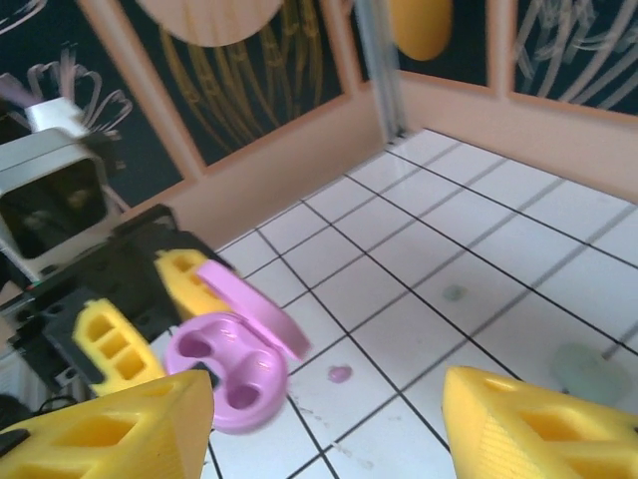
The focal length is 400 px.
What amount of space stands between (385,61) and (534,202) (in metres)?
0.402

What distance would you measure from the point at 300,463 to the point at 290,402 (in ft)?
0.221

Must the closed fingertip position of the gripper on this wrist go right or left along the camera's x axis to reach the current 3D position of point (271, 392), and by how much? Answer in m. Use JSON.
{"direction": "left", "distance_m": 0.020}

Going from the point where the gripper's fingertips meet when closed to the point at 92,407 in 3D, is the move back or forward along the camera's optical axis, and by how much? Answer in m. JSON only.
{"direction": "back", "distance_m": 0.022}

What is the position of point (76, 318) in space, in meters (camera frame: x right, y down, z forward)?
(-0.106, 0.033, 0.170)

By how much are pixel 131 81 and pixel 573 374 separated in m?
0.673

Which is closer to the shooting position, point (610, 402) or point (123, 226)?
point (123, 226)

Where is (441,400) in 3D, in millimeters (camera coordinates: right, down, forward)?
(124, 159, 398)

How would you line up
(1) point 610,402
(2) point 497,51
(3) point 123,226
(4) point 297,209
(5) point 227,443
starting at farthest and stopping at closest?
(4) point 297,209
(2) point 497,51
(5) point 227,443
(1) point 610,402
(3) point 123,226

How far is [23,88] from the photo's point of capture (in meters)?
0.524

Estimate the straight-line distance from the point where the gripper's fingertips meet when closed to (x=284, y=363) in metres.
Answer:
0.069

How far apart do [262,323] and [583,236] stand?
506mm

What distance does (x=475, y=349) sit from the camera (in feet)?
1.400

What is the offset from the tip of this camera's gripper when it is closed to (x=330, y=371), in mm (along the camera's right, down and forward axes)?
(12, 114, 365)

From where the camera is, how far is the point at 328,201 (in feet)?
2.335

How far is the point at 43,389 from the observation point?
564 millimetres

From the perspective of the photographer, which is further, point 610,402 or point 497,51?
point 497,51

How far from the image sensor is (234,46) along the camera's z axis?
641 millimetres

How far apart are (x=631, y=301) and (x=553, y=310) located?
0.076 m

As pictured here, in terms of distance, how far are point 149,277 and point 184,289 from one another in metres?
0.036

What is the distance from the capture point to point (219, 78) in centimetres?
65.1

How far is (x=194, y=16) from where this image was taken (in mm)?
594

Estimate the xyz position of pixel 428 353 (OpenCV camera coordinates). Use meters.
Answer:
(0.122, 0.123, 0.439)

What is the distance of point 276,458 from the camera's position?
0.402m

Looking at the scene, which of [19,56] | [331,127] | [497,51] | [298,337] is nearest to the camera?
[298,337]

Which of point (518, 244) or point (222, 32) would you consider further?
point (222, 32)

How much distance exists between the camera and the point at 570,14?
46.4cm
